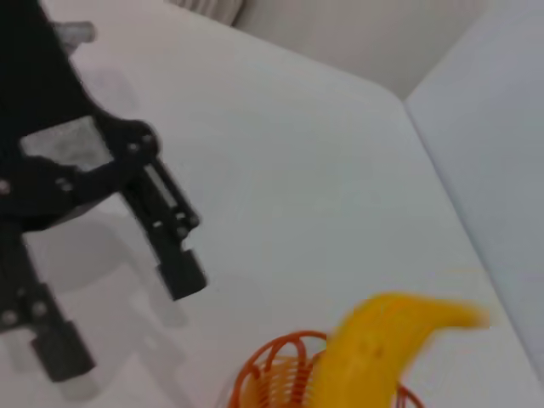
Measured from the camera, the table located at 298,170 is 42 cm away.
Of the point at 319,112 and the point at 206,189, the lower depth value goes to the point at 206,189.
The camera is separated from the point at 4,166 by 16 cm.
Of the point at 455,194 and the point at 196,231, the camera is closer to the point at 196,231.
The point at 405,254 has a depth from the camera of 41 cm.
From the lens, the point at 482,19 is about 56 cm away.
